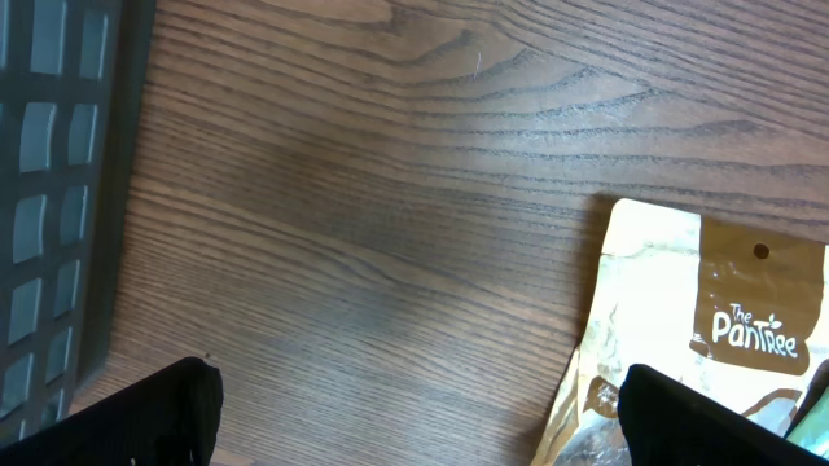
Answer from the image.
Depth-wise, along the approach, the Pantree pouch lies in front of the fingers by 85 millimeters.
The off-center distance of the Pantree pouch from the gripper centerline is 134 millimeters right.
